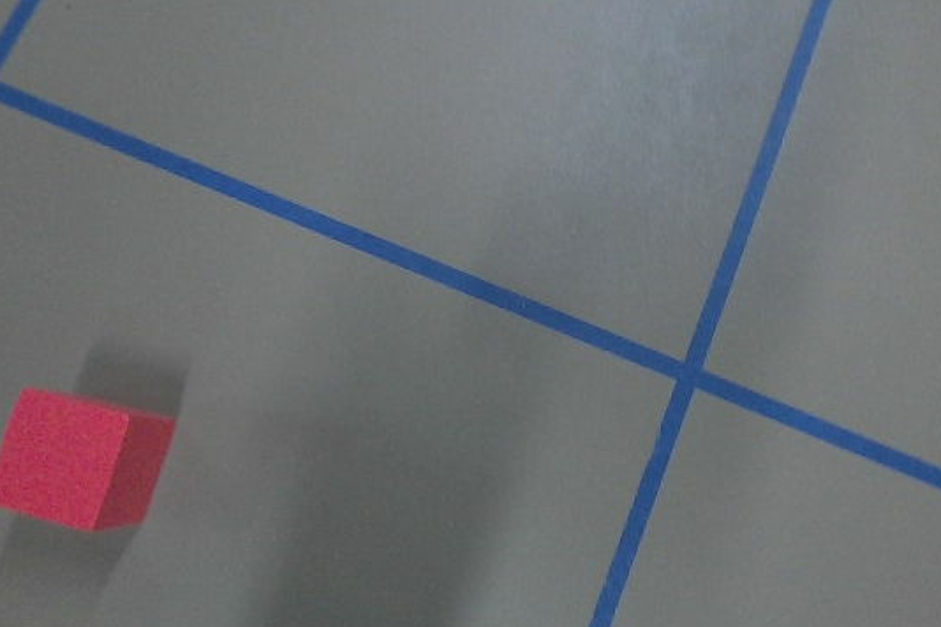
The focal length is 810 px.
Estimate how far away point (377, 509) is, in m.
0.401
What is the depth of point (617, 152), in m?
0.443
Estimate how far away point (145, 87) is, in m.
0.434
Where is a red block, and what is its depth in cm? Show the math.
Location: (80, 464)
Edge pixels: (4, 440), (155, 482)
Size in the image = √((155 − 4)² + (482 − 440)²) = 157 px
Physical size ≈ 6.7 cm
Distance = focal length × physical size / size in the image = 810 × 6.7 / 157 = 34.6 cm
